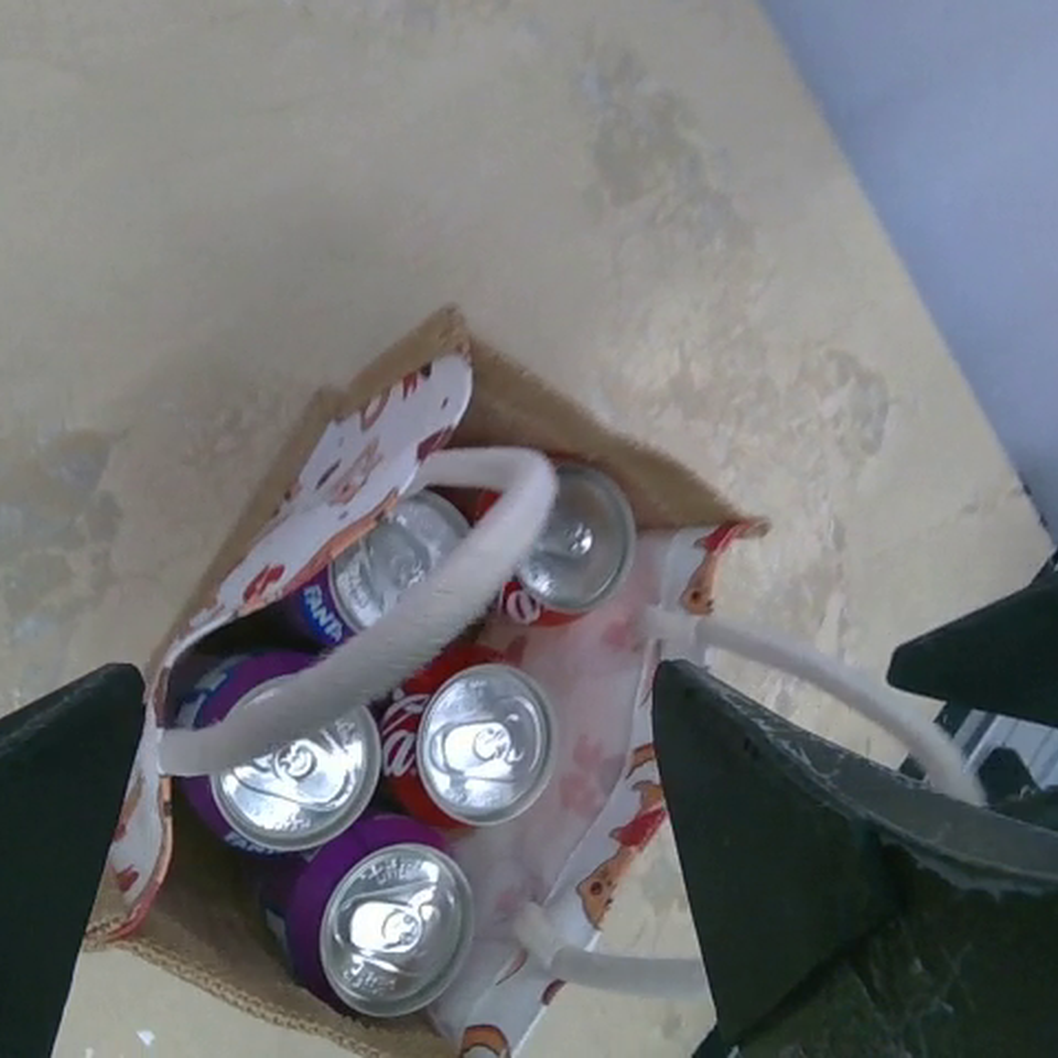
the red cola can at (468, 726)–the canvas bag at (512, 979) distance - 3.1 inches
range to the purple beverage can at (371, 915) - 10.7 inches
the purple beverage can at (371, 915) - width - 2.4 inches
